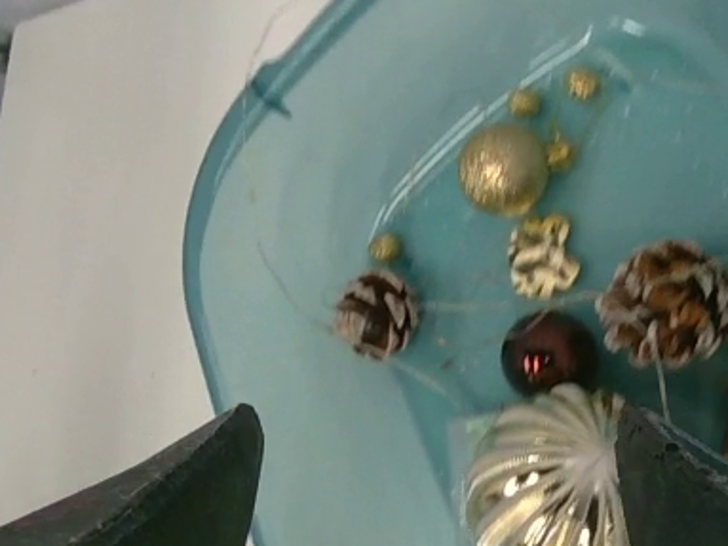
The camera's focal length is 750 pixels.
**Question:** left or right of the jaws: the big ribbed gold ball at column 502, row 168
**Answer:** Right

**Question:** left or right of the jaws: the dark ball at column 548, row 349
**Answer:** Right

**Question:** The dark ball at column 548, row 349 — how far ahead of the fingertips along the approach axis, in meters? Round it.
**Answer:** 0.09 meters

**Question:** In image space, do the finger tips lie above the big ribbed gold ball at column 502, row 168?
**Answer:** No

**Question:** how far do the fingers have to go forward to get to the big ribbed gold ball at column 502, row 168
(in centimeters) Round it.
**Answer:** 16 centimeters

